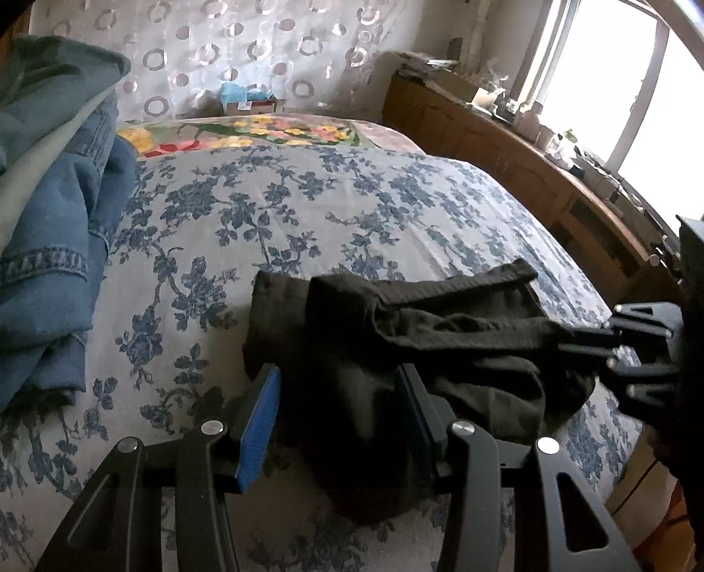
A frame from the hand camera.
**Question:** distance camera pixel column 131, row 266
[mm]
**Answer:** 163

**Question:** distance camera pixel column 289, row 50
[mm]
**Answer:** 1360

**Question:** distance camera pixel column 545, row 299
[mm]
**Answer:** 260

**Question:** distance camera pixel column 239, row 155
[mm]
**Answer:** 291

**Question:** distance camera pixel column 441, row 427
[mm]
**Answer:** 74

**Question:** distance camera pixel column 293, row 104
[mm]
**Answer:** 1627

